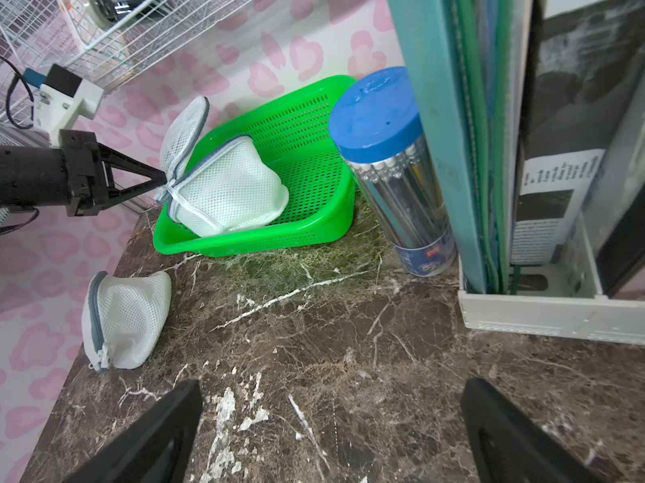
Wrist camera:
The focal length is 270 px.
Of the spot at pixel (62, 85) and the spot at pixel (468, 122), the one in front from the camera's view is the spot at pixel (468, 122).
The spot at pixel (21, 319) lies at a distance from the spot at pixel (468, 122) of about 86.3 cm.
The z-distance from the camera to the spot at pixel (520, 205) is 20.1 cm.
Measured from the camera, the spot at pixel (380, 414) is 27.9 cm away.
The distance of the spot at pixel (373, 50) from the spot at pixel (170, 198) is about 38.0 cm.
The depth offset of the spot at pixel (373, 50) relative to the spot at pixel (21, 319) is -14.5 cm.
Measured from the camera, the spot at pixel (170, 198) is 38.9 cm away.
